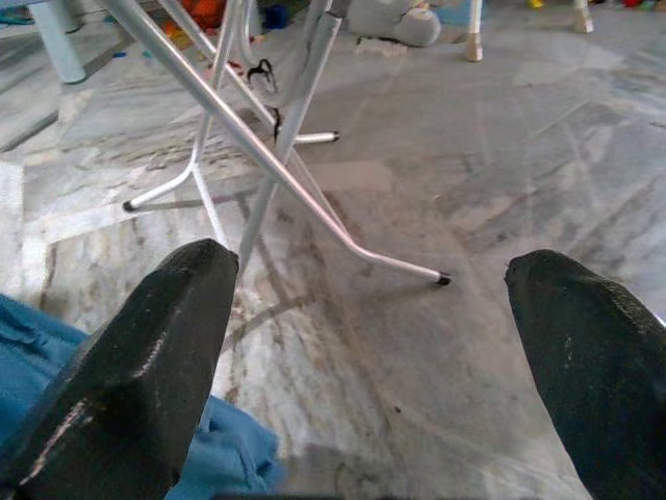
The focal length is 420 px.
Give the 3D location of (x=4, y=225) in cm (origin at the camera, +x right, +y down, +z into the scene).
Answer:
(-81.1, -5.1, 102.7)

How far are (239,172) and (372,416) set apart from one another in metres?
0.69

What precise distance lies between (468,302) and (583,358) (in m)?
0.83

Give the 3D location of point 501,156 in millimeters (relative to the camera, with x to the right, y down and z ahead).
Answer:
(453, -242, 1138)

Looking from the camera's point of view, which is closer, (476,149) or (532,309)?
(532,309)

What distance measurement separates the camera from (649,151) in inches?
44.95

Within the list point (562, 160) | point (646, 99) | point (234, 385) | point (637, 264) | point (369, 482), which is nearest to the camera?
point (369, 482)

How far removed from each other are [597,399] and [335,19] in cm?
51.3

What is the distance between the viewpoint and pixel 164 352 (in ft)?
0.20

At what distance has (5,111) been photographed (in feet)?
4.27

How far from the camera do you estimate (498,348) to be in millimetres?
806

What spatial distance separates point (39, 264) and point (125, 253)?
196mm

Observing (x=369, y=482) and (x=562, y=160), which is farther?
(x=562, y=160)

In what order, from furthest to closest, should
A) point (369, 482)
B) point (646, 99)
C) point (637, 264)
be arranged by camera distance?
point (646, 99), point (637, 264), point (369, 482)

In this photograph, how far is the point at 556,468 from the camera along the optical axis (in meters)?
0.68

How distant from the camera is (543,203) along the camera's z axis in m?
1.03

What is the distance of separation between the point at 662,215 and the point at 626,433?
3.932ft

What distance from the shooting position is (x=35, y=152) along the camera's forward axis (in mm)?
1183

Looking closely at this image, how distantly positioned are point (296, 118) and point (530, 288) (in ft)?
1.73

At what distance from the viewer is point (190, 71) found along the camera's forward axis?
453mm

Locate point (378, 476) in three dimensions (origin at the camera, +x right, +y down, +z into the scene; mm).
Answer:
(71, 374, 680)

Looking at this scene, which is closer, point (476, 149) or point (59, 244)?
point (59, 244)

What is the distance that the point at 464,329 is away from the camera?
0.83 m
